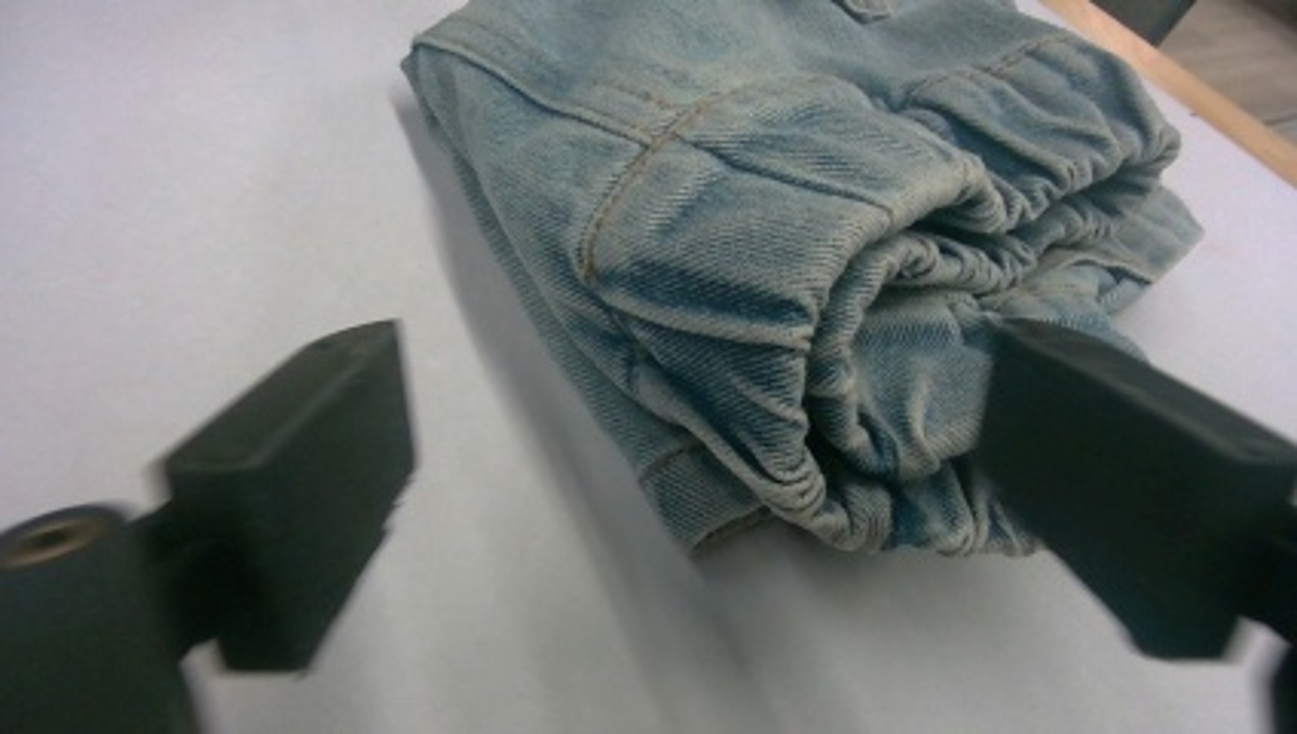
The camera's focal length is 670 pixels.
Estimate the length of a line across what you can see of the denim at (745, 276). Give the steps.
True size ≈ 16.8 cm
Edges: (512, 276), (1157, 276)
Apparent size = 1157 - 512 = 645 px
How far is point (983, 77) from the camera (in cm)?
16.3
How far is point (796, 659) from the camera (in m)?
0.127
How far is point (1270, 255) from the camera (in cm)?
24.2
